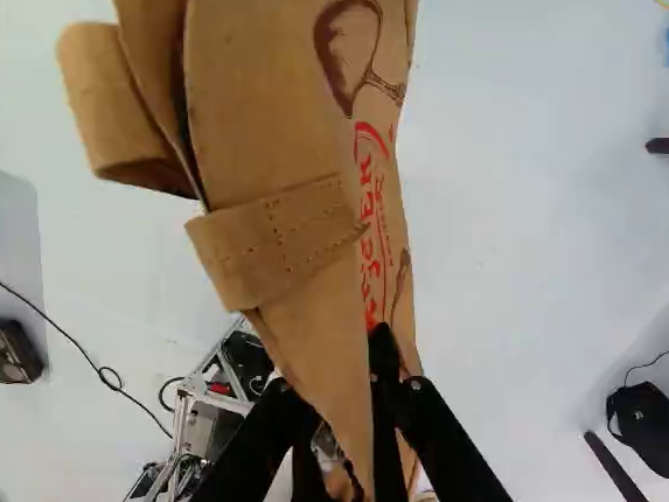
[request] Give the depth of the spot at pixel (x=474, y=334) relative to the camera.
[reply] The distance from the camera to the spot at pixel (x=474, y=334) is 1.121 m.
[request] the depth at the black backpack at (x=646, y=430)?
[reply] Along the camera's viewing axis, the black backpack at (x=646, y=430) is 0.971 m out.
[request] Camera distance of the spot at pixel (x=193, y=427)?
[reply] Measured from the camera, the spot at pixel (x=193, y=427) is 0.751 m away.
[request] Along the viewing direction, how far away is the spot at pixel (x=195, y=478)?
[reply] The camera sees the spot at pixel (x=195, y=478) at a depth of 0.757 m.
[request] Find the distance between the black backpack at (x=646, y=430) and the spot at pixel (x=474, y=334).
[reply] The segment joining the black backpack at (x=646, y=430) and the spot at pixel (x=474, y=334) has a length of 0.779 m.
